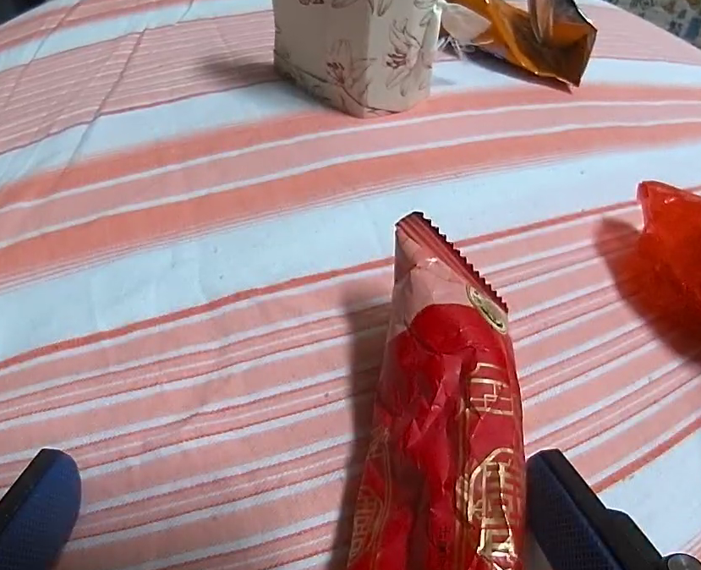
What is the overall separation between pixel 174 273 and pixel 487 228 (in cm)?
9.6

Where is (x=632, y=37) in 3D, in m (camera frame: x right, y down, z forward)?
(0.202, -0.175, 0.301)

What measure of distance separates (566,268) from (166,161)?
0.449 feet

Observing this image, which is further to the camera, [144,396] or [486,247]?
[486,247]

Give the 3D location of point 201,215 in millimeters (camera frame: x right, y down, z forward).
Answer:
(-45, -22, 154)

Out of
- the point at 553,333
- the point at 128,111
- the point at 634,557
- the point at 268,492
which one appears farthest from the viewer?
the point at 128,111

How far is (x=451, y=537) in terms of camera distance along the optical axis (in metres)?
0.078

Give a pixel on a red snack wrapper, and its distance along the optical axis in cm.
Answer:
[430,510], 8.2 cm

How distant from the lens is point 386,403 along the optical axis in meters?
0.103

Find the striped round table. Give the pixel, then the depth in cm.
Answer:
(50,273), 13.6 cm

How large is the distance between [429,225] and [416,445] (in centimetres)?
5.1

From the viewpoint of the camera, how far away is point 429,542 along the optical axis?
80 millimetres

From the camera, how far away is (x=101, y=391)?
115 millimetres

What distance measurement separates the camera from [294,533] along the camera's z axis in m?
0.100

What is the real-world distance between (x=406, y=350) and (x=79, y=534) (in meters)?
0.081

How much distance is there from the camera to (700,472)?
0.371 ft

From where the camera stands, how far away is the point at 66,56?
22.2cm

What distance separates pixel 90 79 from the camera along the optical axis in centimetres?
20.6

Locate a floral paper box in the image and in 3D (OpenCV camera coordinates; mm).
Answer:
(354,11), at (3, -93, 161)
